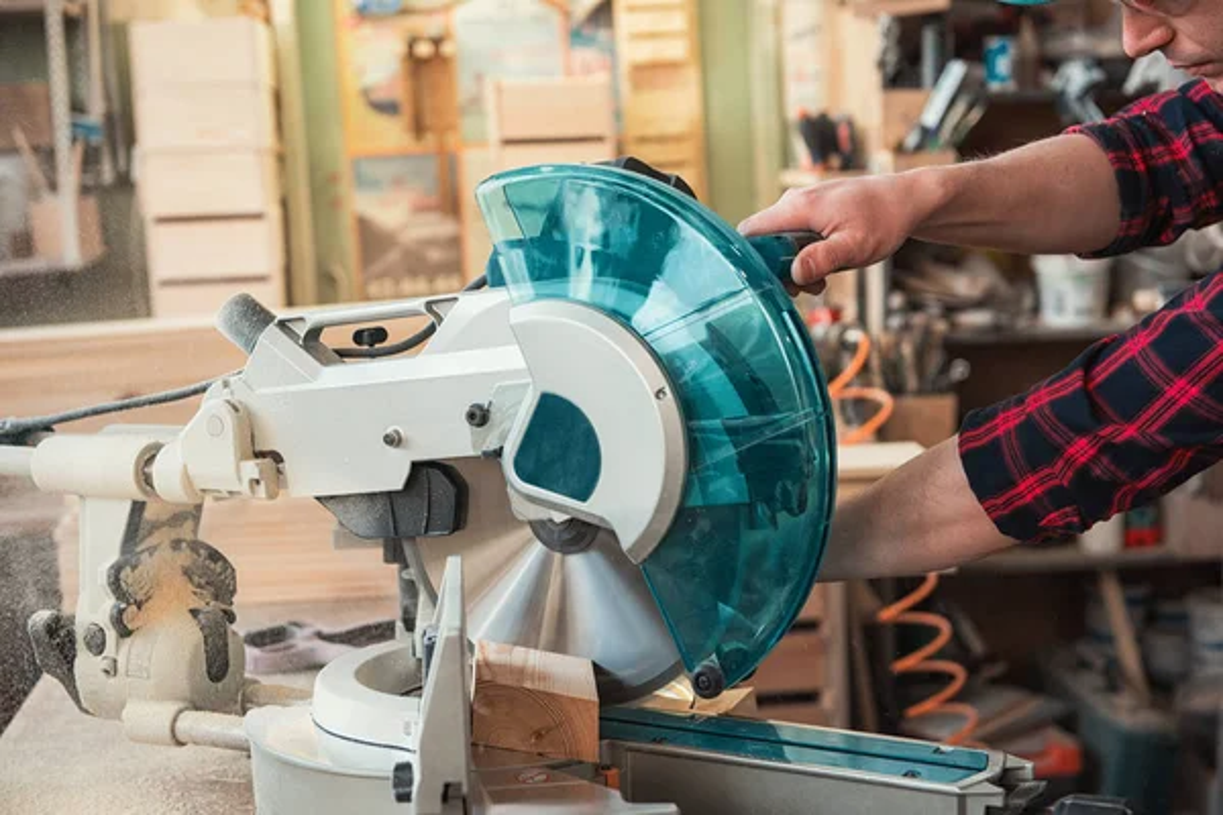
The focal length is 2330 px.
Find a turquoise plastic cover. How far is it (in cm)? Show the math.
Location: (710, 377)
Opposite edges: (592, 166), (791, 622)
Apparent span = sqrt((791 - 592)^2 + (622 - 166)^2) = 498 px
Physical span: about 34.2 cm
Distance = focal length * physical span / apparent span = 2330 * 34.2 / 498 = 160.0 cm
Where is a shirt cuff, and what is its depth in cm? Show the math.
Location: (1014, 473)
Opposite edges: (981, 408), (1048, 540)
Apparent span = sqrt((1048 - 981)^2 + (540 - 408)^2) = 148 px
Physical span: about 10.8 cm
Distance = focal length * physical span / apparent span = 2330 * 10.8 / 148 = 170.0 cm
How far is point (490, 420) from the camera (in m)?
1.640
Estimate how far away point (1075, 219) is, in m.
1.852
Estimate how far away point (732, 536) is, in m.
1.612
